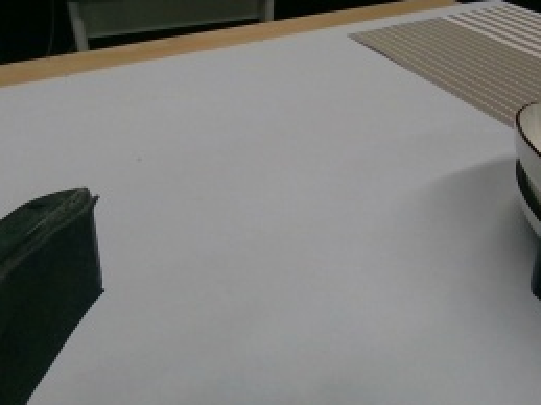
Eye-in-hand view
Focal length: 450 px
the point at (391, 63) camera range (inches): 17.5
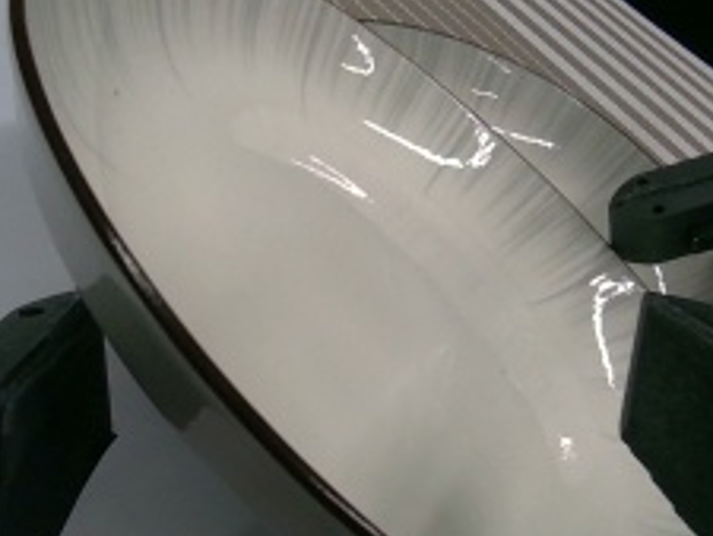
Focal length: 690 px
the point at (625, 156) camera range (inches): 9.6
